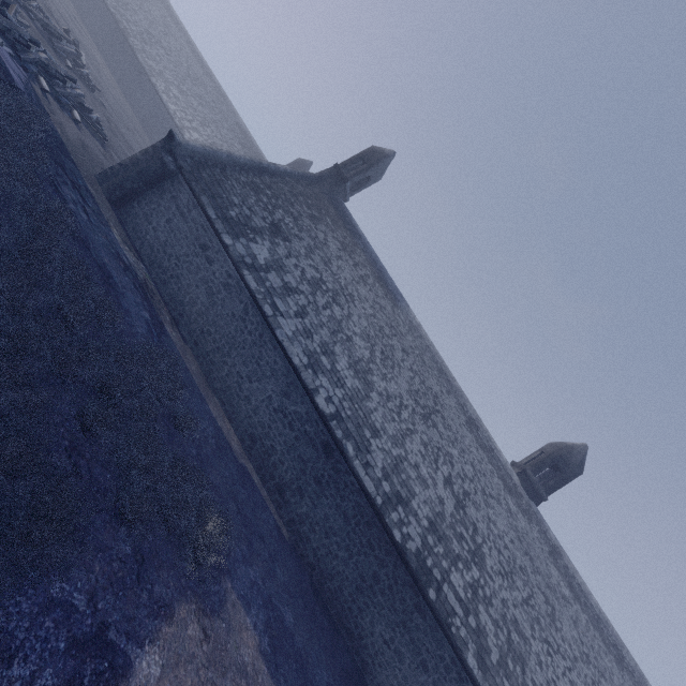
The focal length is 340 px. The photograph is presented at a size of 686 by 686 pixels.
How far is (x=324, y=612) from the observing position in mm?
10242

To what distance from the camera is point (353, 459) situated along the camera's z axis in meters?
11.2

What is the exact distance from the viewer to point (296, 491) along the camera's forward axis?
11.2 m

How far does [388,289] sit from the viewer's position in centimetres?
1816

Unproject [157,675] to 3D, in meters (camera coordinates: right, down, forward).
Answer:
(-2.39, 4.28, 4.41)

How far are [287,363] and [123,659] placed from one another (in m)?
8.30

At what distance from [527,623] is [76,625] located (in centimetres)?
1537

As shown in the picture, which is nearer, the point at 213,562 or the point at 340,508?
the point at 213,562

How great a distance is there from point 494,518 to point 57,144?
21.2 metres

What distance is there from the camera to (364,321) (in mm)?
15297

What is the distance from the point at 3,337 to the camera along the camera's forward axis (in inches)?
181

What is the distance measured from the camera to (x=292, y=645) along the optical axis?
25.2ft

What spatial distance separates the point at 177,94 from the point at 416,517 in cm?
4098

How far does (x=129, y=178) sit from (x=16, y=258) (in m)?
8.13

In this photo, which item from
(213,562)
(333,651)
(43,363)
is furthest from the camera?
(333,651)

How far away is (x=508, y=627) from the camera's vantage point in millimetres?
12133

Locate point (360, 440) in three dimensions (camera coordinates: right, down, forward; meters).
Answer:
(0.61, 3.35, 11.84)

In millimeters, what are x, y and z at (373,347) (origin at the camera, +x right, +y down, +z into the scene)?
(1315, 208, 14766)

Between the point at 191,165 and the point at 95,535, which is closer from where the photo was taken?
the point at 95,535

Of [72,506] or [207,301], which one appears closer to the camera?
[72,506]

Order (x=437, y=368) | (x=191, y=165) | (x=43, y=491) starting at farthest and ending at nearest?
(x=437, y=368) > (x=191, y=165) > (x=43, y=491)

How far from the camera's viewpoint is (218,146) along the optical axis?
33.1 meters

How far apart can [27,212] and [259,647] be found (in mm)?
9600
